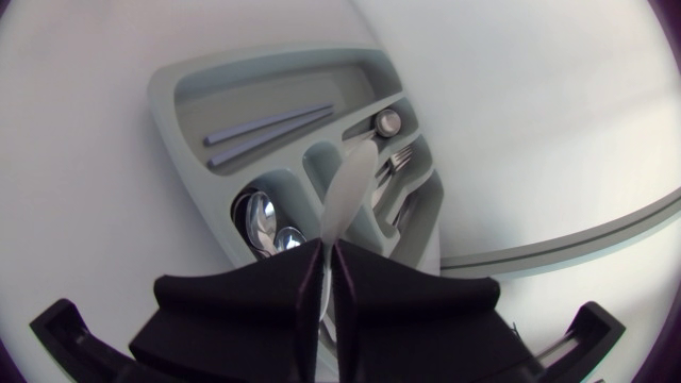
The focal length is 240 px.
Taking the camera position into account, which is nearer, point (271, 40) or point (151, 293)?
point (151, 293)

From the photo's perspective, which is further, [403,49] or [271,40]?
[403,49]

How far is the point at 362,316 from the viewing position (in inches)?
1.58

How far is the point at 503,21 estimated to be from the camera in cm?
35.0

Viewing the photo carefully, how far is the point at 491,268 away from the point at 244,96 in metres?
0.553

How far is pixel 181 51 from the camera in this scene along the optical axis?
0.151 metres

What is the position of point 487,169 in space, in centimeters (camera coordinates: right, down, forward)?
(42.5, -2.6, 55.6)

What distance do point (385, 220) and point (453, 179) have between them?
17.62 inches

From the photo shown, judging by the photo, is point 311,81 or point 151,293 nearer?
point 151,293

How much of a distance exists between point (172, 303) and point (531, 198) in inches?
30.53

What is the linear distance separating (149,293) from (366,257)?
134mm

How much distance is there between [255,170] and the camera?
5.81 inches

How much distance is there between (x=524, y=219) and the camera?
0.556m

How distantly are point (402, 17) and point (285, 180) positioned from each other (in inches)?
20.70

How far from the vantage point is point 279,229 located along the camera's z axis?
0.177 m

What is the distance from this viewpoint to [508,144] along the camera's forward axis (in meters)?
0.494

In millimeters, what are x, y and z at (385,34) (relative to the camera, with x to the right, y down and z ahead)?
(134, -354, 506)

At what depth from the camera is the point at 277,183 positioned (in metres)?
0.172

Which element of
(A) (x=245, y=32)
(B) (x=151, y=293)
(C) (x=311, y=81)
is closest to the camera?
(B) (x=151, y=293)

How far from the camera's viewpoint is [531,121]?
16.96 inches

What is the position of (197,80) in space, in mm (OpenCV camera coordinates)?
(-90, -67, 137)

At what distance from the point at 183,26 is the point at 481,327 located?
26.0cm

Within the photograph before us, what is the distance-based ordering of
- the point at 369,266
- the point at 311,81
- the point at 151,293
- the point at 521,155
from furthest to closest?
the point at 521,155 > the point at 311,81 > the point at 151,293 > the point at 369,266
